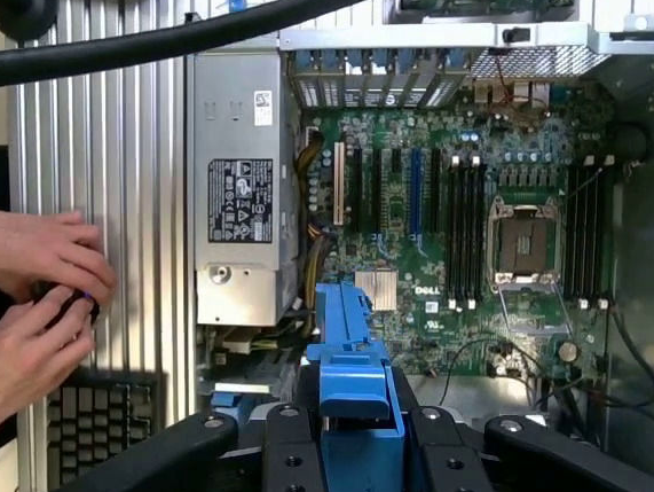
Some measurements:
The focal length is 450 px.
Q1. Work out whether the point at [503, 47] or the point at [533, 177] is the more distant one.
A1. point at [533, 177]

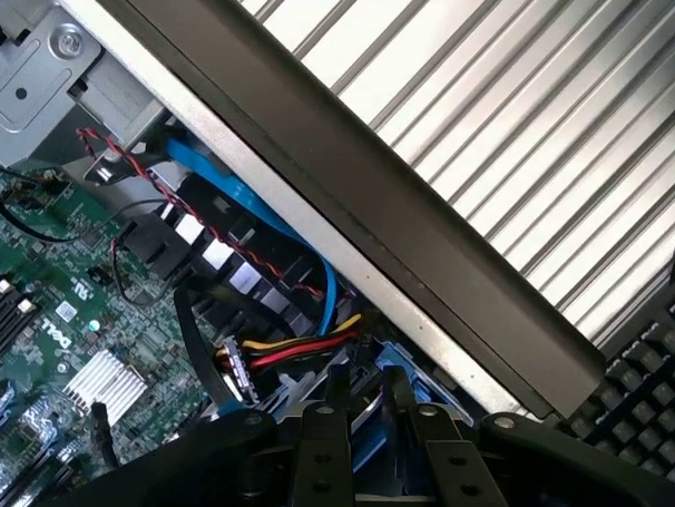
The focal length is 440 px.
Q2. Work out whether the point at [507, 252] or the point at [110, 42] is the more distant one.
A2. point at [507, 252]

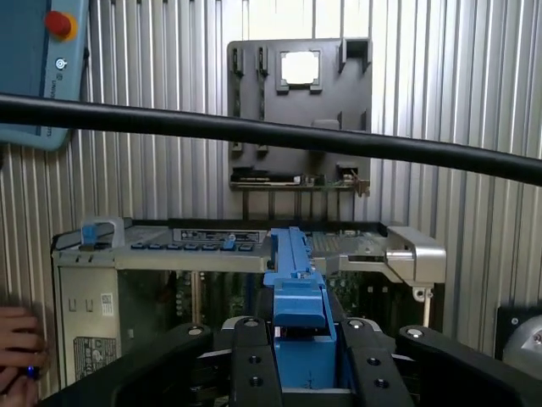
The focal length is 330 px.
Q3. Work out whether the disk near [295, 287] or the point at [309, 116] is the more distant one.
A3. point at [309, 116]

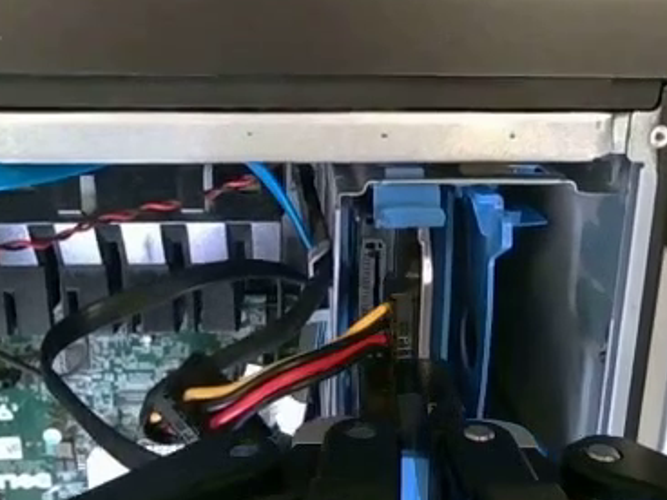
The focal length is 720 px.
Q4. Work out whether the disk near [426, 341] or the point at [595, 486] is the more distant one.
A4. disk near [426, 341]

